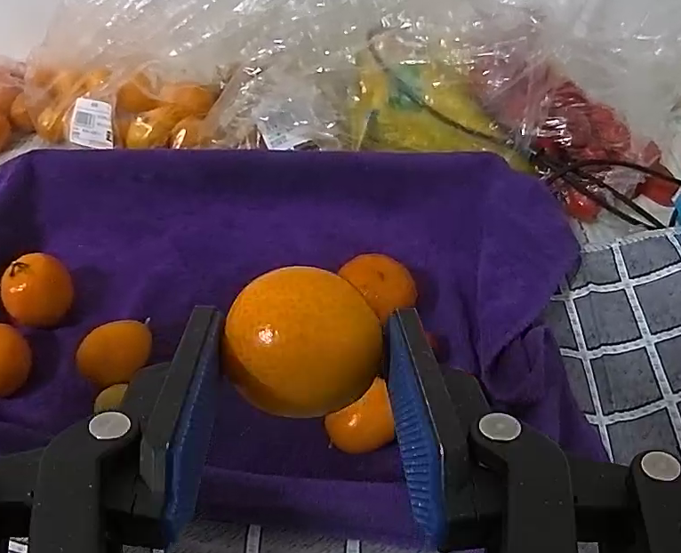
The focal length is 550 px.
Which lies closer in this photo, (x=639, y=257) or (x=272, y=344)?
(x=272, y=344)

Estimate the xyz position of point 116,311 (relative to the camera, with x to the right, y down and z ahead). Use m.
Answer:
(-0.128, 0.023, 0.297)

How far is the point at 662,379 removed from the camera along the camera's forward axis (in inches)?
9.97

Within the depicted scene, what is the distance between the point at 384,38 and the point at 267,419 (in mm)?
244

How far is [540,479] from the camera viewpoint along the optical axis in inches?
2.85

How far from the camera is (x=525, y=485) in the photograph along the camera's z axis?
71 mm

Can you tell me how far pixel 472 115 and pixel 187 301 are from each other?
0.700ft

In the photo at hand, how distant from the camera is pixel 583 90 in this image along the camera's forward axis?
0.352 metres

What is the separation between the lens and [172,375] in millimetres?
95

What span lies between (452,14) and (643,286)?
0.647ft

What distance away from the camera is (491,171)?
1.022 ft

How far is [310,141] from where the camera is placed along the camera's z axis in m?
0.356

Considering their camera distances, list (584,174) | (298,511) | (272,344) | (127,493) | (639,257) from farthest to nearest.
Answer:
(584,174) → (639,257) → (298,511) → (272,344) → (127,493)

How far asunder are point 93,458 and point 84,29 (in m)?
0.389

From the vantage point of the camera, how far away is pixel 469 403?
0.303 feet

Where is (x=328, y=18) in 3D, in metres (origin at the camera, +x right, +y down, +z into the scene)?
(-0.007, -0.171, 0.337)

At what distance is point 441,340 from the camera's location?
28.0 centimetres

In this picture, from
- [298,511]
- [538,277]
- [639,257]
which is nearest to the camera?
[298,511]

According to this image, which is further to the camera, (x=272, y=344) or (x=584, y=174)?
(x=584, y=174)

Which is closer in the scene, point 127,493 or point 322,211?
point 127,493

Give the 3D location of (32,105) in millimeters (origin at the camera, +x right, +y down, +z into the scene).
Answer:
(-267, -140, 403)

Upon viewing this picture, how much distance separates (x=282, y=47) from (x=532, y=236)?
8.28 inches

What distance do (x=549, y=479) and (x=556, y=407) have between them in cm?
16.6
